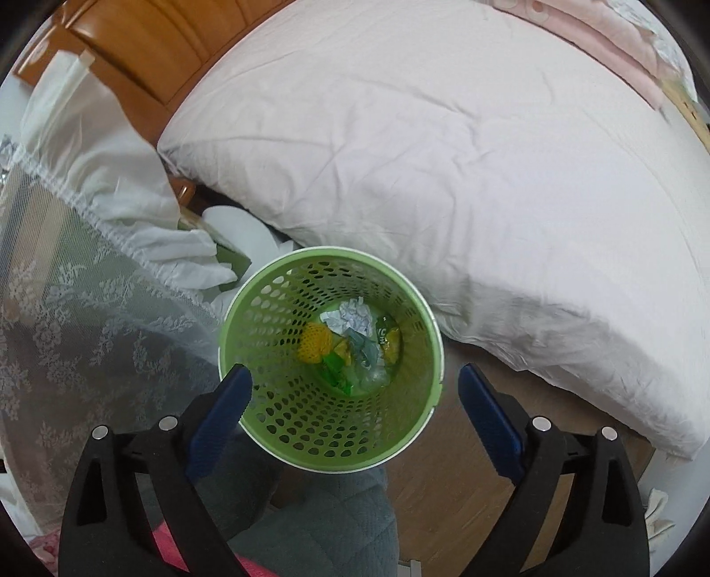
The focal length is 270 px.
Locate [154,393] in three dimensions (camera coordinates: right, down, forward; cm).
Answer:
(-32.0, 16.0, 32.3)

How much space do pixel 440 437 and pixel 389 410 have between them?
19.30 inches

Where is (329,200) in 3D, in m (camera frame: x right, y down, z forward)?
(-0.035, -0.121, 0.343)

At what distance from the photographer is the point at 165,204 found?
7.36 inches

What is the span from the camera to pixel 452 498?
0.68 m

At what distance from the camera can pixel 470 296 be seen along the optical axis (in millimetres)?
314

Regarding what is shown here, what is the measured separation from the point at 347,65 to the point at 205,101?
0.30m

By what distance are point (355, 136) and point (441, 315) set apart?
281 mm

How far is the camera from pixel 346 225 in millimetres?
345

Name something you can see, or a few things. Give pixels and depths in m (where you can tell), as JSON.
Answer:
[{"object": "yellow net", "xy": [315, 341]}, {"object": "green bin", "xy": [266, 399], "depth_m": 0.338}]

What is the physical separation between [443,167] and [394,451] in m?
0.34

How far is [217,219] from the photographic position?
0.44 m

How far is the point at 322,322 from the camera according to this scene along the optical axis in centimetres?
51.9

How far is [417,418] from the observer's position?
25.6 centimetres

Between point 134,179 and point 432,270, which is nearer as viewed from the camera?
point 134,179

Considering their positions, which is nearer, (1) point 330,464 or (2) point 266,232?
(1) point 330,464

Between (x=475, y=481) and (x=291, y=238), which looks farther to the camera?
(x=475, y=481)

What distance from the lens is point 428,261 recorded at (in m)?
0.32
